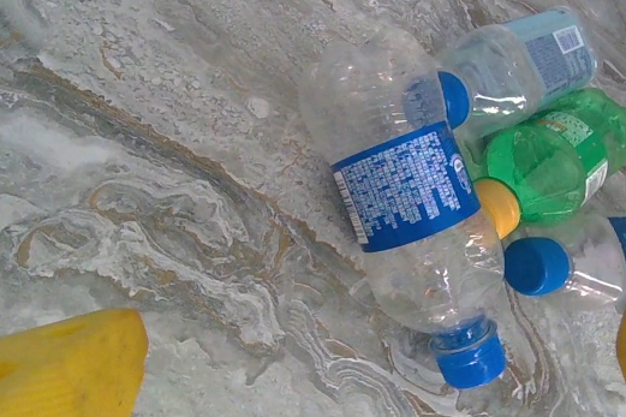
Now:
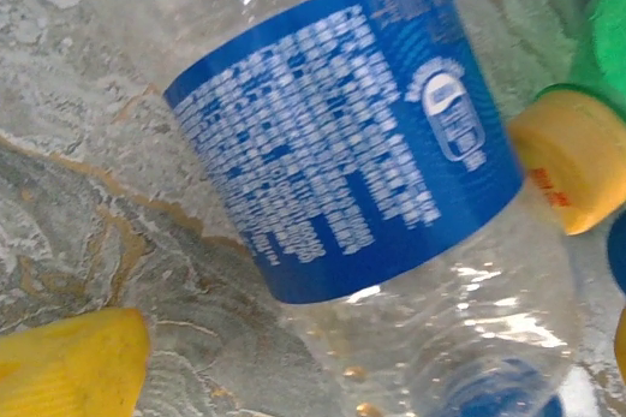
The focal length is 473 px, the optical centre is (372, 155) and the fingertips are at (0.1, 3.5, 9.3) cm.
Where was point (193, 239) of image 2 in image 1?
[311, 241]
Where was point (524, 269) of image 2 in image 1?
[486, 238]
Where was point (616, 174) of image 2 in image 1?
[511, 214]
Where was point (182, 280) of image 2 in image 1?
[306, 262]
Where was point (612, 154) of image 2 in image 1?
[508, 206]
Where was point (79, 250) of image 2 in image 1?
[261, 239]
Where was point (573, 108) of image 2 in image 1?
[492, 186]
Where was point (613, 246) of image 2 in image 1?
[506, 257]
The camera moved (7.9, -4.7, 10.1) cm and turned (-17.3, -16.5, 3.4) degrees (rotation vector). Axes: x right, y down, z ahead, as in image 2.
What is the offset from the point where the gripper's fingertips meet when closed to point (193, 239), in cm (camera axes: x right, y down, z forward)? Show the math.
In image 1: (311, 241)
Lens distortion: small
Corrected for the turn = (311, 241) rotated by (17.3, 16.5, -3.4) degrees = (450, 95)
Shift in x = 450 - 193 = 257 px
Pixels from centre = 450 - 372 = 78 px
Depth = (focal length · move right - pixels from centre · move ahead) / shift = (473 · 7.9 - 78 · 10.1) / 257 = (3736.7 - 787.8) / 257 = 2948.9 / 257 = 11.5 cm
Right of the camera = (x - centre x) · depth / focal length = (193 - 372) · 11.5 / 473 = -4.4 cm
Down from the camera = (y - centre y) · depth / focal length = (239 - 155) · 11.5 / 473 = 2.0 cm
Offset = (right, down, depth) - fingertips = (-4.4, 2.0, 11.5) - (0.1, 3.5, 9.3) = (-4.5, -1.5, 2.2) cm
Between the fingers? no
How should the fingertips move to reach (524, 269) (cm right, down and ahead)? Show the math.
In image 1: (486, 238)
Lens distortion: small
Corrected for the turn = (486, 238) rotated by (17.3, 16.5, -3.4) degrees = (646, 82)
Shift in y = 82 - 269 = -187 px
Pixels from centre = 82 - 155 = -73 px
Depth = (focal length · move down - pixels from centre · move ahead) / shift = (473 · (-4.7) - (-73) · 10.1) / (-187) = (-2223.1 - (-737.3)) / (-187) = -1485.8 / (-187) = 7.9 cm
Right of the camera = (x - centre x) · depth / focal length = (524 - 372) · 7.9 / 473 = 2.5 cm
Down from the camera = (y - centre y) · depth / focal length = (269 - 155) · 7.9 / 473 = 1.9 cm
Offset = (right, down, depth) - fingertips = (2.5, 1.9, 7.9) - (0.1, 3.5, 9.3) = (2.4, -1.6, -1.4) cm
Between the fingers? no
